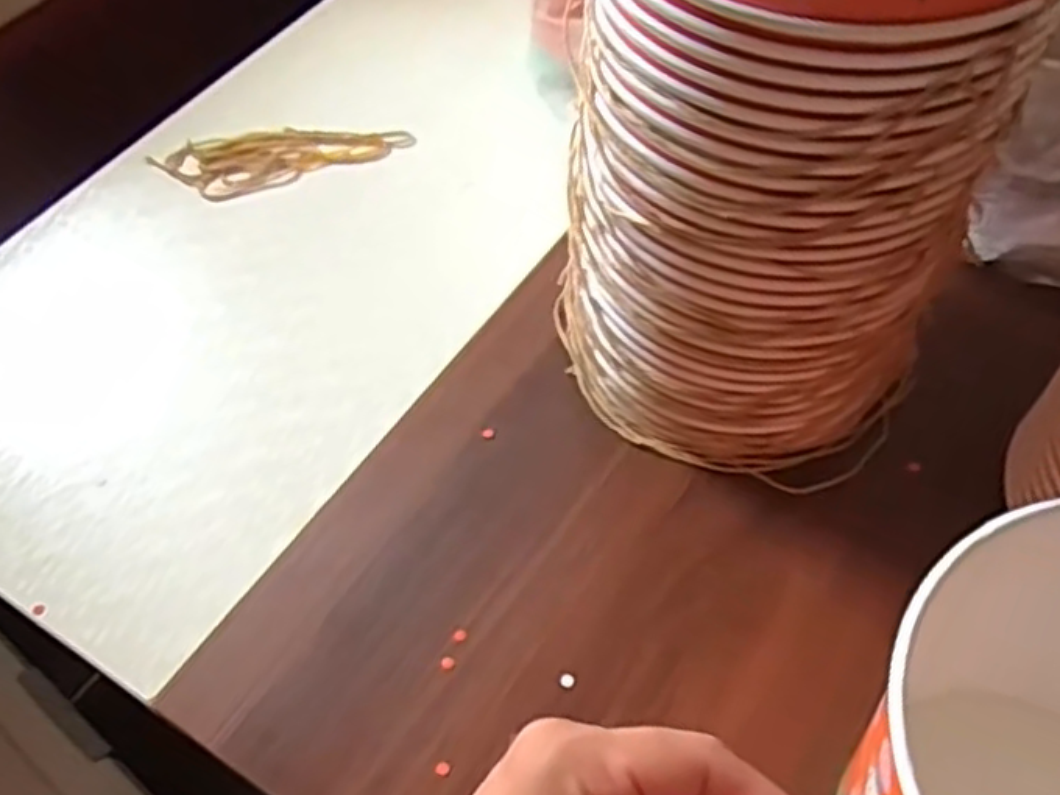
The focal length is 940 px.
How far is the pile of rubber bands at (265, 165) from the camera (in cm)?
61.2
